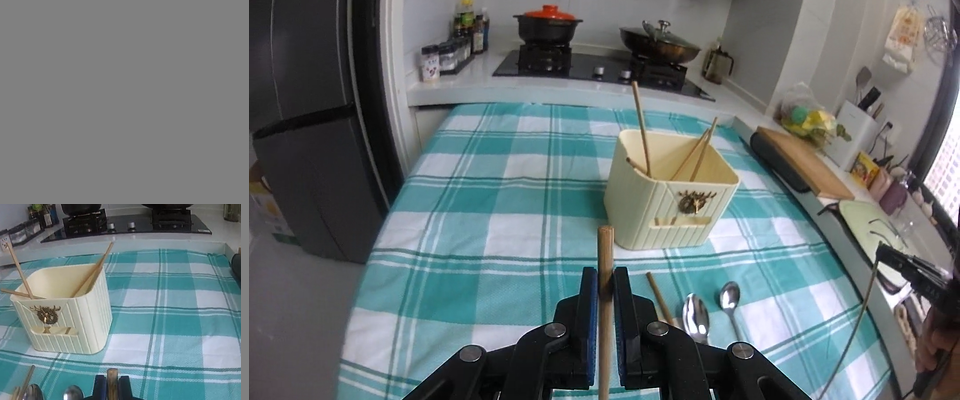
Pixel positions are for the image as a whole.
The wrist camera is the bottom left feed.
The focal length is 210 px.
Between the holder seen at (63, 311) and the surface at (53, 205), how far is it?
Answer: 114.2 cm
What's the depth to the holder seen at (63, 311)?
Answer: 32.1 cm
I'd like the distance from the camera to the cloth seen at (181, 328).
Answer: 40.1 cm
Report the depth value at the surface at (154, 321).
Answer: 42.9 cm
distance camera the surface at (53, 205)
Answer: 119.9 cm
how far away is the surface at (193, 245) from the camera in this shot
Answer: 70.1 cm
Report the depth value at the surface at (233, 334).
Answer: 36.7 cm
